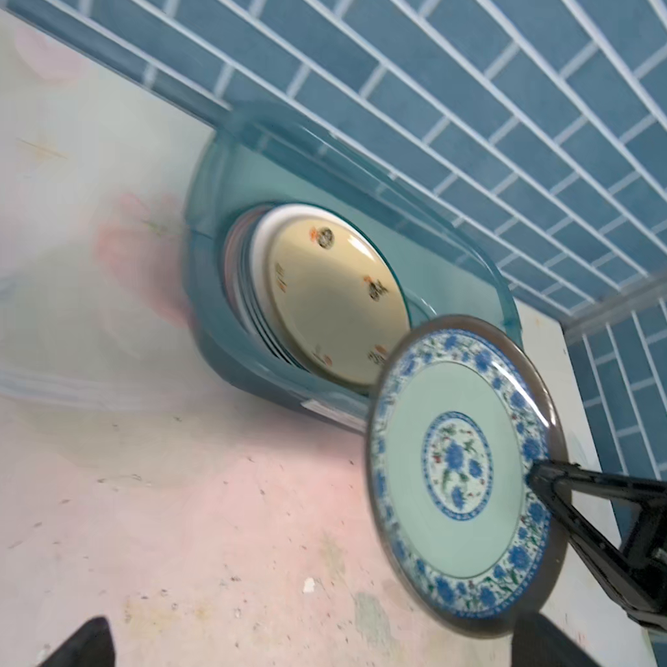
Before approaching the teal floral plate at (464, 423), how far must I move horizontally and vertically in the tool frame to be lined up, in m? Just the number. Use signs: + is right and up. [0.086, -0.050]
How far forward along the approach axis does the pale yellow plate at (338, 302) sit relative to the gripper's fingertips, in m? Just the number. 0.314
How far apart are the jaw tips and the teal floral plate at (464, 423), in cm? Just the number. 17.8
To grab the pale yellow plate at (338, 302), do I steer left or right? right
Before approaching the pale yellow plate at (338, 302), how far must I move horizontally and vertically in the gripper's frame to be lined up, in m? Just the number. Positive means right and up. [0.022, -0.037]
